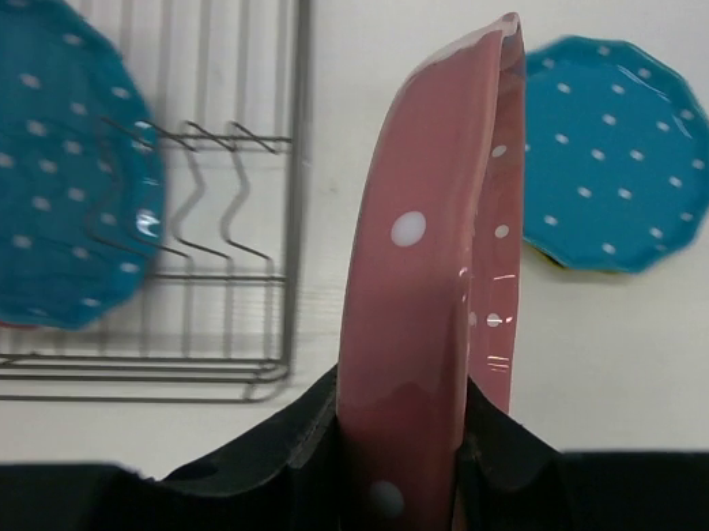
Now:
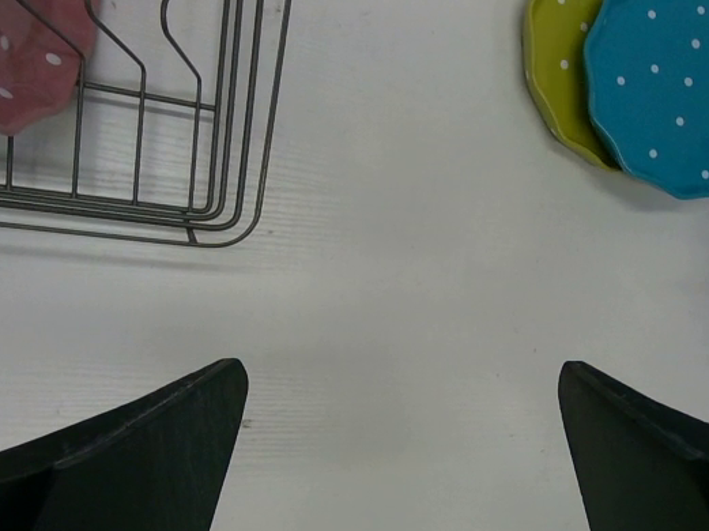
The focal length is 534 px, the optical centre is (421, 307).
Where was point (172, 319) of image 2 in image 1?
hidden
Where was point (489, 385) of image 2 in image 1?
hidden
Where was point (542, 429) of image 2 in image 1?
out of view
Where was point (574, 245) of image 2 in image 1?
[655, 361]
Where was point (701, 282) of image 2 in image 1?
out of view
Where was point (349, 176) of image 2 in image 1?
hidden
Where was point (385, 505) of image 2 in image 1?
out of view
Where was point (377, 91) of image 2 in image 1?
hidden
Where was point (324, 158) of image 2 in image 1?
hidden
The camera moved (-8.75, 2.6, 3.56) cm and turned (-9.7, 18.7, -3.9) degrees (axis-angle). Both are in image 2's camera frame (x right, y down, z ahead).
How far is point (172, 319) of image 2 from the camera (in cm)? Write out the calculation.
Same point in image 1: hidden, so can't triangulate
Depth: about 33.7 cm
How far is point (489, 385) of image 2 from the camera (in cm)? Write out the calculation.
Same point in image 1: hidden, so can't triangulate
Depth: about 42.8 cm
